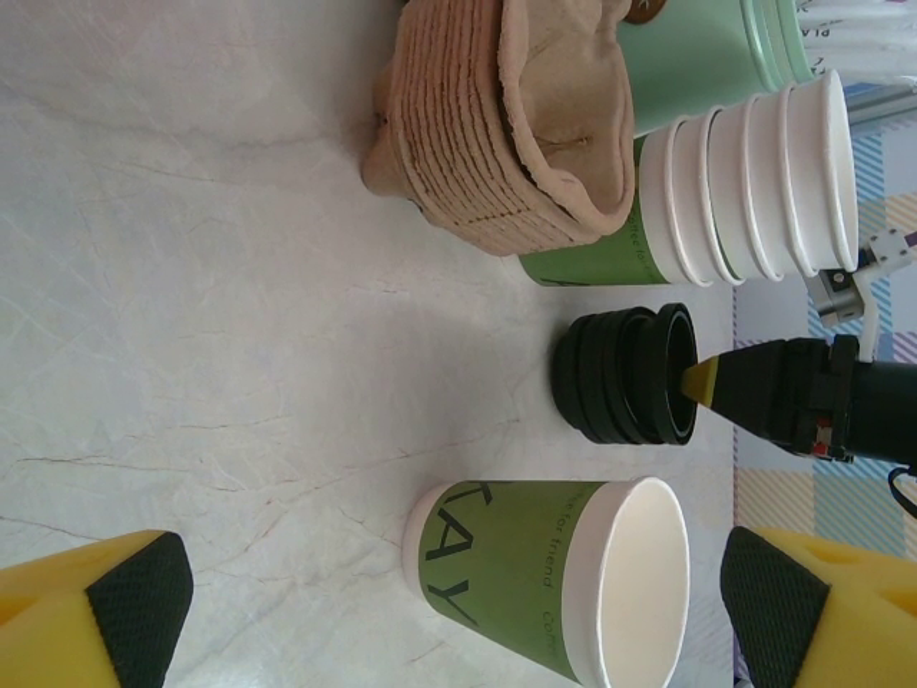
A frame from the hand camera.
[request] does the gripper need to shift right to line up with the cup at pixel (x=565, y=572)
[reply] yep
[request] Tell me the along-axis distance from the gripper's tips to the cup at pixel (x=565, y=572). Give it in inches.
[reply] roughly 3.0 inches
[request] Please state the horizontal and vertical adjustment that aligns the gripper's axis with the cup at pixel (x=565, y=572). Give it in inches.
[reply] right: 1.6 inches and down: 3.5 inches
